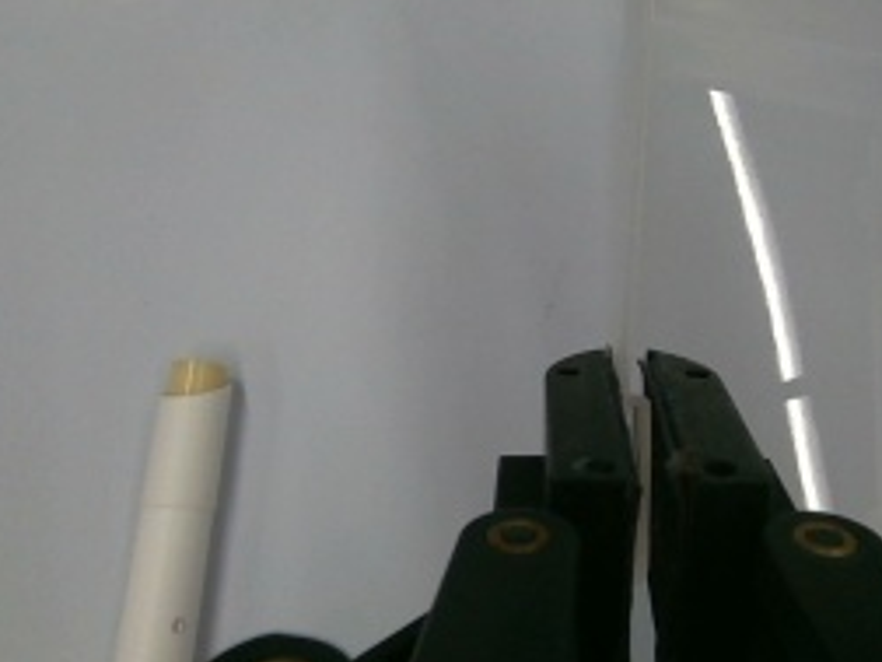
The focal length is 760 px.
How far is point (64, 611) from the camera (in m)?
0.139
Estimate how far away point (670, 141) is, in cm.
12.7
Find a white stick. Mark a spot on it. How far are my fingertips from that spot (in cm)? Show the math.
Where the fingertips would meet: pixel (608, 401), depth ≈ 11.2 cm
White stick: pixel (169, 530), depth ≈ 13.6 cm
Forward = object depth - fingertip depth = 13.6 - 11.2 = 2.4 cm
Right of the fingertips ≈ -7.7 cm
Down from the fingertips ≈ 2.5 cm
Total distance = √(forward² + right² + down²) = √(2.4² + (-7.7)² + 2.5²) = 8.4 cm
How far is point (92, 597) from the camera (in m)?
0.140
